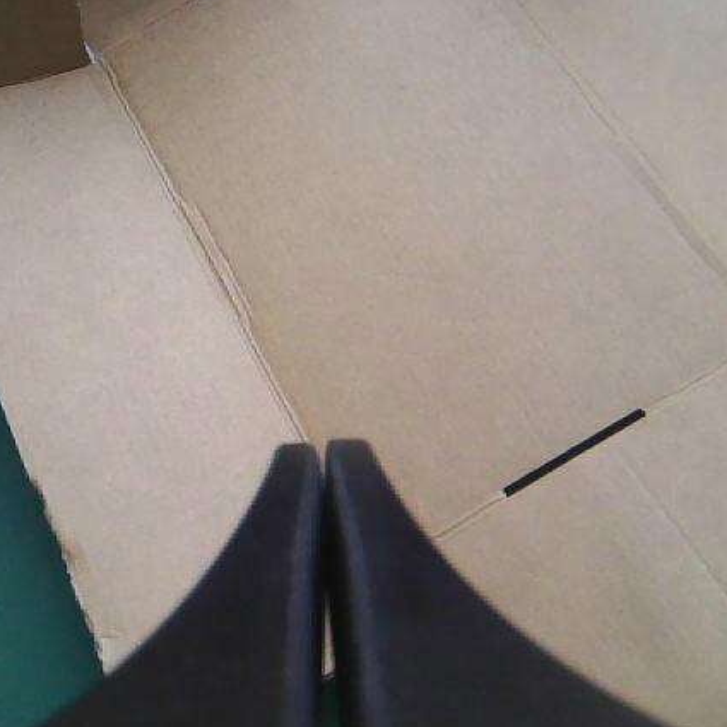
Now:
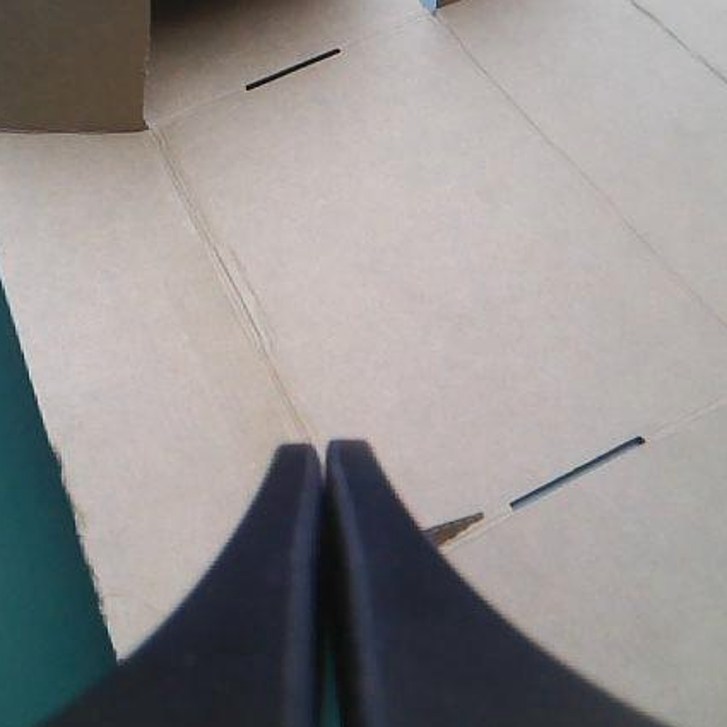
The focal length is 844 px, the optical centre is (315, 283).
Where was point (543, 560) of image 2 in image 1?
[536, 540]
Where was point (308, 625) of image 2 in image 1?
on the gripper
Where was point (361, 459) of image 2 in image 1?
on the gripper
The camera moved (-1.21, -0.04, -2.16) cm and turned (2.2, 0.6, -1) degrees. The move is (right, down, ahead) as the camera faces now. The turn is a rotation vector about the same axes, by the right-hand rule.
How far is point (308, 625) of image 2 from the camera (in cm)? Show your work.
Same point in image 1: it moves with the camera, so can't triangulate
Depth by eye ≈ 7.5 cm
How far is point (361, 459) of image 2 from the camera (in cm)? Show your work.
Same point in image 1: it moves with the camera, so can't triangulate
Depth by eye ≈ 10.9 cm
